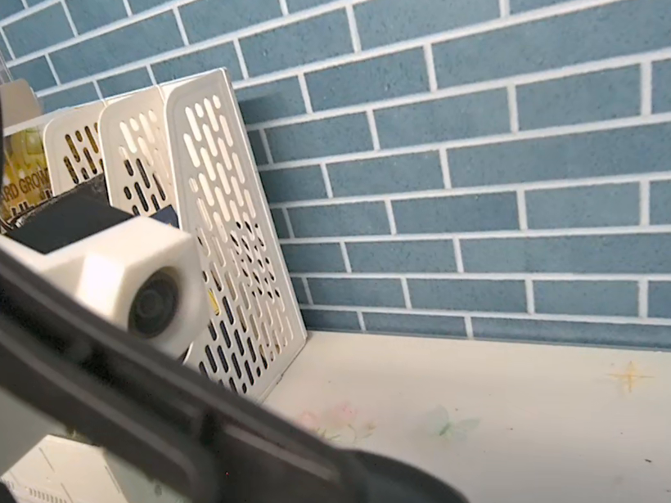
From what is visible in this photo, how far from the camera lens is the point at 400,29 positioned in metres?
0.47

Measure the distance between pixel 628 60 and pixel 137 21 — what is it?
0.46 m

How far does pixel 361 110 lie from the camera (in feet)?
1.69

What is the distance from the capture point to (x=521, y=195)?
48.4 centimetres

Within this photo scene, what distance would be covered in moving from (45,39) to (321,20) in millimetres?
366

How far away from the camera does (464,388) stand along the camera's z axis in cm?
47.5

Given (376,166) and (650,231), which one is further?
(376,166)

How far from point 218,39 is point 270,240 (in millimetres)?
189

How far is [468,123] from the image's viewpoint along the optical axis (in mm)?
477

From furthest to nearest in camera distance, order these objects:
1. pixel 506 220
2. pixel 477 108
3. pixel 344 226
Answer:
pixel 344 226
pixel 506 220
pixel 477 108

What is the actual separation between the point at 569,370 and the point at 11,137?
516mm

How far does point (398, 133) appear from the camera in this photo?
508 millimetres

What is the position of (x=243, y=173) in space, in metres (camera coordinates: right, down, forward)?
(-0.085, -0.064, 0.508)

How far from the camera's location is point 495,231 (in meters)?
0.51

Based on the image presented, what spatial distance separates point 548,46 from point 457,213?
0.15 meters

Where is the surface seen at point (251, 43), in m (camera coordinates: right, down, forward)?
(-0.080, -0.181, 0.535)

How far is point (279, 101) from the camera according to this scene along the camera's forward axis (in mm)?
549

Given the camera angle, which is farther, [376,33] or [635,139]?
[376,33]

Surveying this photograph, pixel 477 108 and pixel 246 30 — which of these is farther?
pixel 246 30

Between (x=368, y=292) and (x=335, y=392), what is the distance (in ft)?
0.42

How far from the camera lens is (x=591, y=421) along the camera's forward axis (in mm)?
413

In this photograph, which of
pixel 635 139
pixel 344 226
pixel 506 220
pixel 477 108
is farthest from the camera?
pixel 344 226

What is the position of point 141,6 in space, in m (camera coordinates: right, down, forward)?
(-0.198, -0.229, 0.571)
